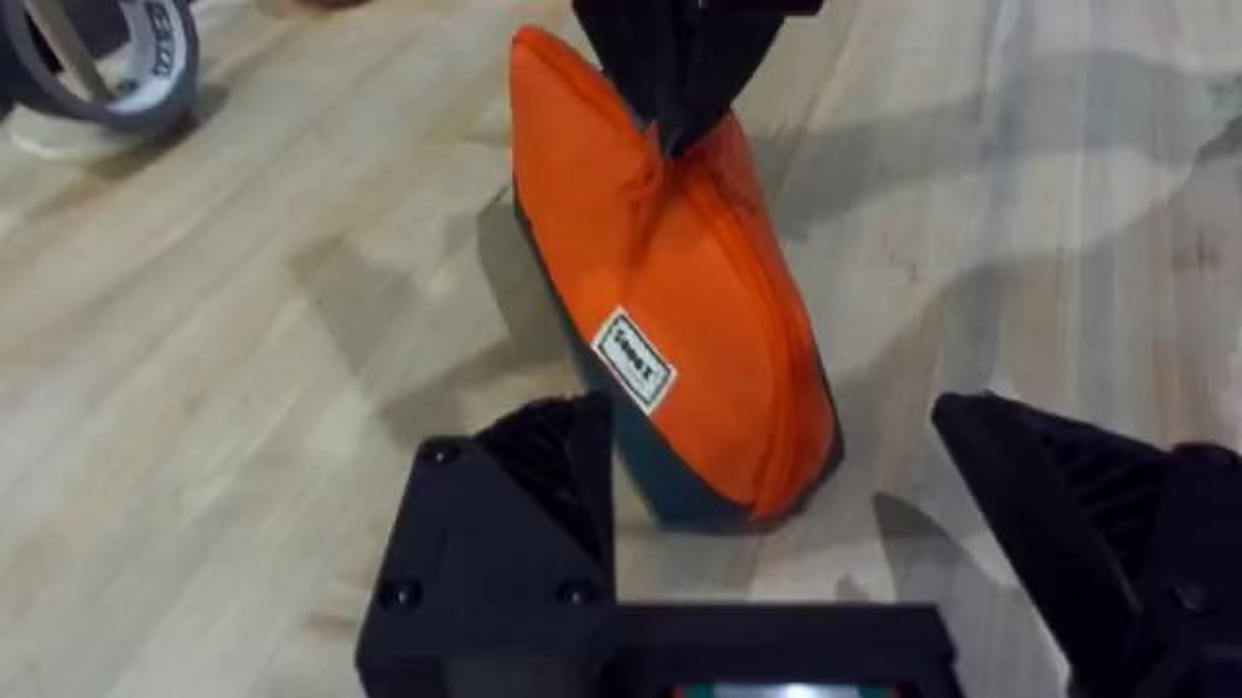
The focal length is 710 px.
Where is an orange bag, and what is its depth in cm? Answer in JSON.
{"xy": [645, 223], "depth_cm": 23.6}
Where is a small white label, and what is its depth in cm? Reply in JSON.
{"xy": [631, 357], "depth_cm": 24.9}
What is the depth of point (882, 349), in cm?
30.4
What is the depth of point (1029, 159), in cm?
38.3
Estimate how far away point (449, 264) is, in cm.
34.3
